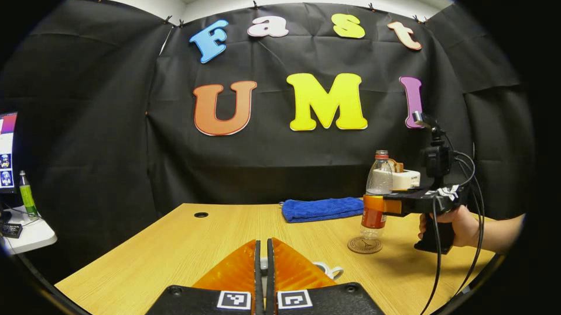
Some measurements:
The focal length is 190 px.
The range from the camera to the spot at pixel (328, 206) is 65 centimetres.
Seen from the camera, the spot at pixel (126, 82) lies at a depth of 63 centimetres.
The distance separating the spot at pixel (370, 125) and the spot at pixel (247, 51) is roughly 76 centimetres.
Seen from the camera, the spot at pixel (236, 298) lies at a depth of 6 centimetres.
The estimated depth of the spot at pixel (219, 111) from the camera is 82 centimetres.
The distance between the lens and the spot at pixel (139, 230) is 65 centimetres.
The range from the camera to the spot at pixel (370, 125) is 79 centimetres.
